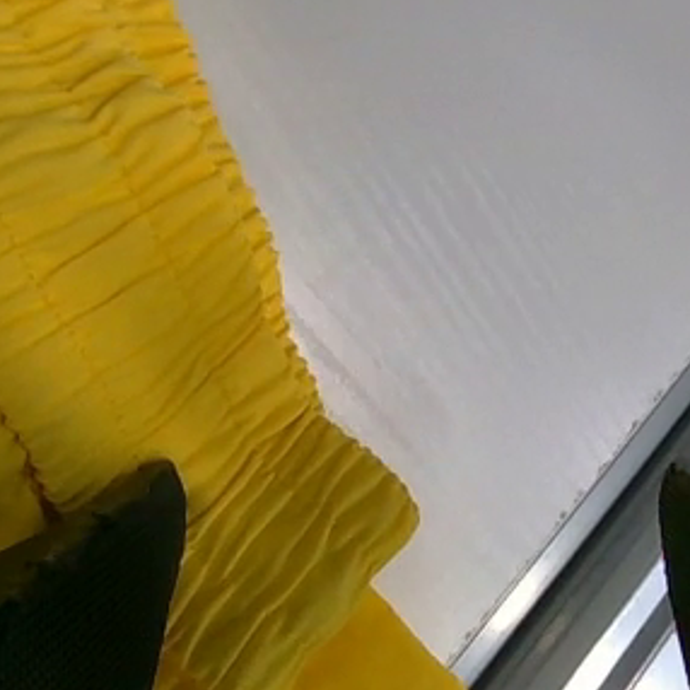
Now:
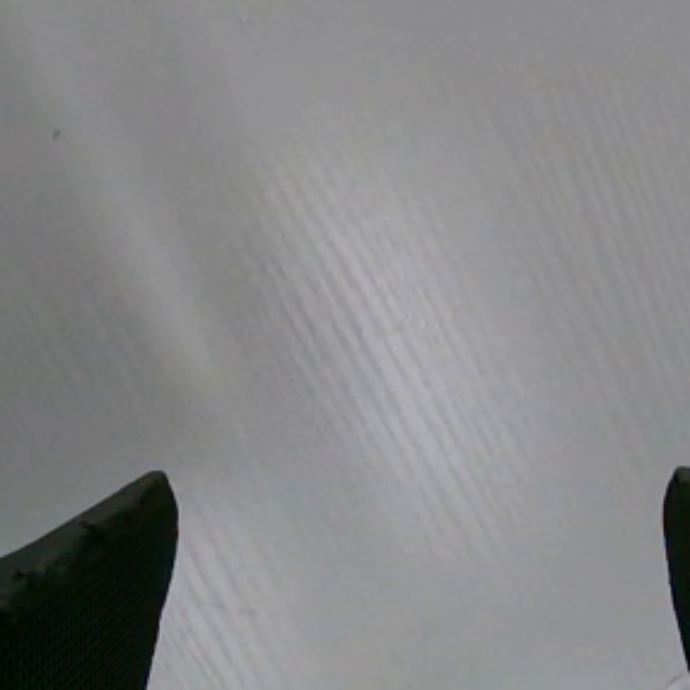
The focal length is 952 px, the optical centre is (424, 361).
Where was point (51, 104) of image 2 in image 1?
out of view
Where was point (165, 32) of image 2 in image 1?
out of view
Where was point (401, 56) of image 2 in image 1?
out of view
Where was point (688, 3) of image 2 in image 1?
out of view
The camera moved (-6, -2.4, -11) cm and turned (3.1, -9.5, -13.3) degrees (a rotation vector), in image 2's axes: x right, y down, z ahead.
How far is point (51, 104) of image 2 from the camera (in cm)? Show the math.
In image 1: out of view, so can't triangulate
Estimated depth ≈ 22.5 cm
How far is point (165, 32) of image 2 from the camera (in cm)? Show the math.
In image 1: out of view, so can't triangulate
Estimated depth ≈ 23.3 cm
